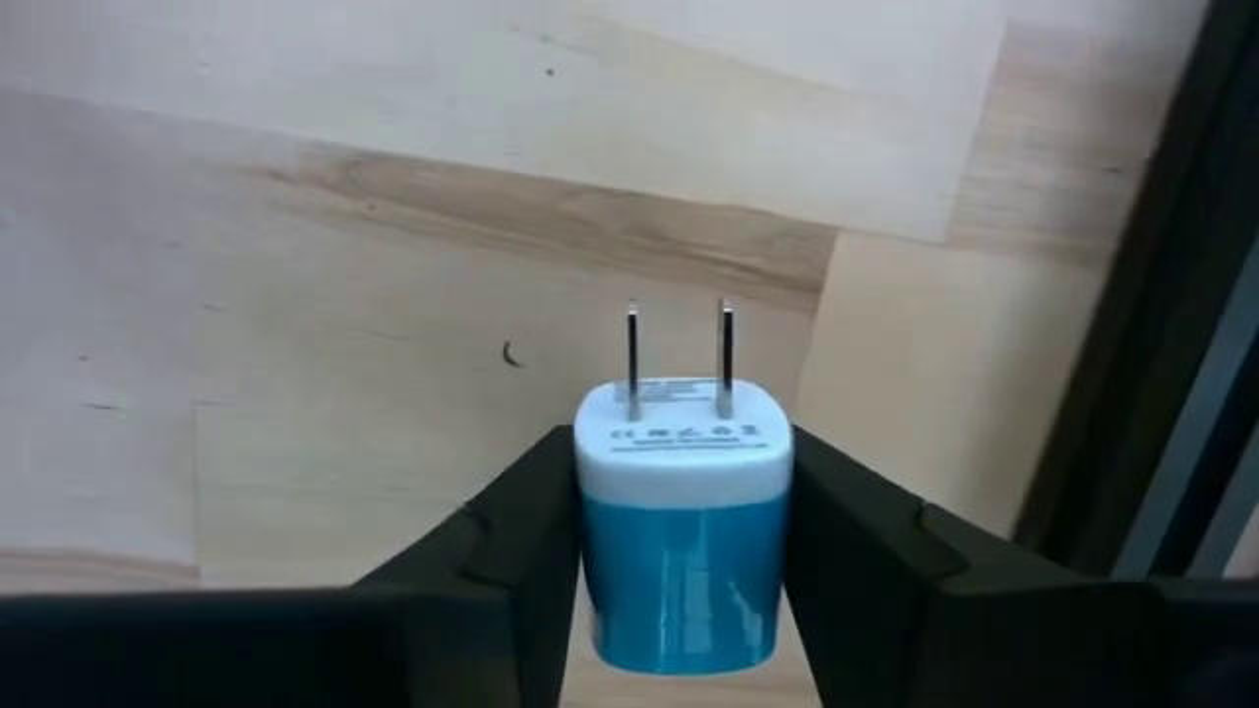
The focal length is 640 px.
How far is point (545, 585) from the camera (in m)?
0.072
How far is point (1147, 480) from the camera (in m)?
0.097
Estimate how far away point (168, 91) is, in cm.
8.8
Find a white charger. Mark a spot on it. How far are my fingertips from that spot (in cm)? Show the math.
Where the fingertips would meet: at (687, 459), depth ≈ 10.9 cm
White charger: at (683, 439), depth ≈ 8.8 cm
Ahead = object depth - fingertip depth = 8.8 - 10.9 = -2.1 cm
Right of the fingertips ≈ -0.3 cm
Down from the fingertips ≈ -0.6 cm
Total distance = sqrt(ahead^2 + right^2 + down^2) = sqrt((-2.1)^2 + (-0.3)^2 + (-0.6)^2) = 2.2 cm
